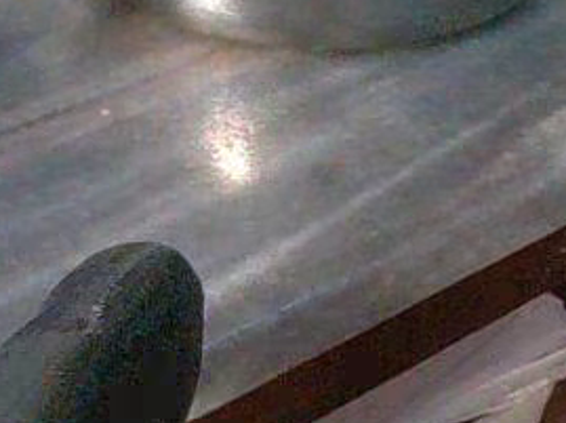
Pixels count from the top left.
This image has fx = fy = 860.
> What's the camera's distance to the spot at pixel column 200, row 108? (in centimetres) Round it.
About 20 centimetres
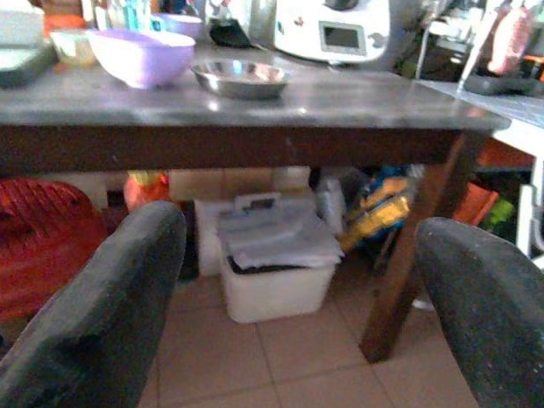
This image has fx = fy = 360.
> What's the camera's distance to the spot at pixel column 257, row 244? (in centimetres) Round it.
About 97 centimetres
